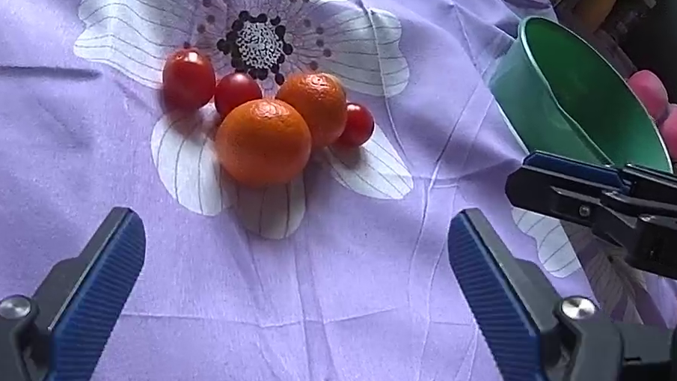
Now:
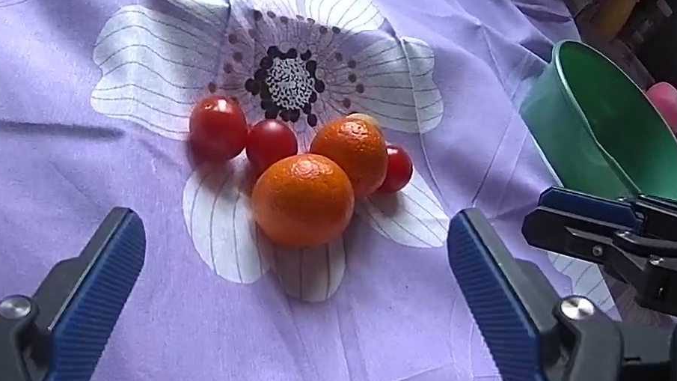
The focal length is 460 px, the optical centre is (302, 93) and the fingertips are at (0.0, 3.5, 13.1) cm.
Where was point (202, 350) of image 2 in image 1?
[157, 265]
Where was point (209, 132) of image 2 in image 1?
[180, 80]
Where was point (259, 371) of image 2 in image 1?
[213, 292]
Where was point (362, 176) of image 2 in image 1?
[320, 123]
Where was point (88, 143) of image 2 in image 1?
[69, 82]
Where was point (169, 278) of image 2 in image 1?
[132, 200]
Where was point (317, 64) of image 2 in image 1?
[286, 29]
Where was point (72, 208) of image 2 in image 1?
[50, 136]
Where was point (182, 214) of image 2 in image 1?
[149, 148]
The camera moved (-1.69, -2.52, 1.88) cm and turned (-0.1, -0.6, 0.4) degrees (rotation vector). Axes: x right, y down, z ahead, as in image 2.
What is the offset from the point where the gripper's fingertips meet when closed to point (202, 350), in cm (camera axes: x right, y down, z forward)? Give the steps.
Match in image 1: (157, 265)
Lens distortion: too large to triangulate
Depth ~ 14.0 cm
Right of the camera ~ -3.5 cm
Down from the camera ~ 9.0 cm
From the fingertips = (right, down, depth) - fingertips = (-3.5, 9.0, 14.0) - (0.0, 3.5, 13.1) = (-3.5, 5.5, 0.9) cm
If I closed now, would that point be between the fingertips? no
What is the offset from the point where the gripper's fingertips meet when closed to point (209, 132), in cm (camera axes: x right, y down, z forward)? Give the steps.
Match in image 1: (180, 80)
Lens distortion: small
With the camera's turn undone = (180, 80) rotated by (0.1, 0.6, -0.4) degrees = (185, 80)
Parallax in y = 80 - 132 = -52 px
Pixels from centre = 80 - 93 = -13 px
Depth = (focal length * move down - pixels from centre * move ahead) / parallax = (460 * (-2.52) - (-13) * 1.88) / (-52) = (-1159.2 - (-24.44)) / (-52) = -1134.76 / (-52) = 21.8 cm
Right of the camera = (x - centre x) * depth / focal length = (209 - 302) * 21.8 / 460 = -4.4 cm
Down from the camera = (y - centre y) * depth / focal length = (132 - 93) * 21.8 / 460 = 1.8 cm
From the fingertips = (right, down, depth) - fingertips = (-4.4, 1.8, 21.8) - (0.0, 3.5, 13.1) = (-4.4, -1.7, 8.7) cm
If I closed now, would that point be between the fingertips? no
